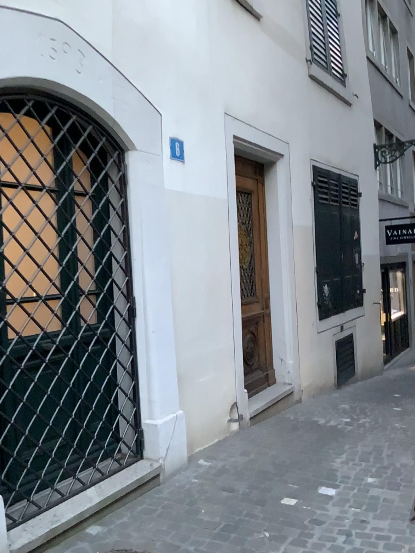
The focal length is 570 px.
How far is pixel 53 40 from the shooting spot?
3.16 meters

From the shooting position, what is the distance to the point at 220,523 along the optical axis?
322cm

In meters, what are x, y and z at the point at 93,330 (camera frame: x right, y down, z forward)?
(-0.72, 0.34, 3.58)

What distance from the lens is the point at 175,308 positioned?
4.35 meters

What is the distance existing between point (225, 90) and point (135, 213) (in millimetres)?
1792

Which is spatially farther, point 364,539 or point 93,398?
point 93,398

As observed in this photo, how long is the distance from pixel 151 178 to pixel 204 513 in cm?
223

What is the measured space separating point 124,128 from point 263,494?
2.54 metres

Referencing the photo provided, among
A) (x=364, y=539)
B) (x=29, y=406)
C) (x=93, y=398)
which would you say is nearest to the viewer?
(x=364, y=539)

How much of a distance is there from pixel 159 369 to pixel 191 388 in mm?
605

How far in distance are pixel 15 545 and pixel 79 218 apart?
6.02 feet

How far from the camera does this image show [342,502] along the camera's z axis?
350 centimetres

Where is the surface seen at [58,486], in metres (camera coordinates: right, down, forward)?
(-0.88, 1.23, 3.34)

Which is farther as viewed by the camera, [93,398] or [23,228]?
[93,398]

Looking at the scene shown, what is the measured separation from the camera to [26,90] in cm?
319

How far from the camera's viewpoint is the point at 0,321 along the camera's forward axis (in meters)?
3.09

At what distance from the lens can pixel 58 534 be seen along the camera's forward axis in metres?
3.00

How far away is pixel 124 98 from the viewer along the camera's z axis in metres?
3.76

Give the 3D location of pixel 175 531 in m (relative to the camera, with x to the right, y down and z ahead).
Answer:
(-0.18, 1.41, 3.14)

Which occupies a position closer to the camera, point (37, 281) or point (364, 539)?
point (364, 539)

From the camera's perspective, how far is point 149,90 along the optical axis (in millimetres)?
3982

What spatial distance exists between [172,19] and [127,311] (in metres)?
2.23

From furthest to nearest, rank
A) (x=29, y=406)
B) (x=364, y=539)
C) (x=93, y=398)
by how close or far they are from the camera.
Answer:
(x=93, y=398) → (x=29, y=406) → (x=364, y=539)
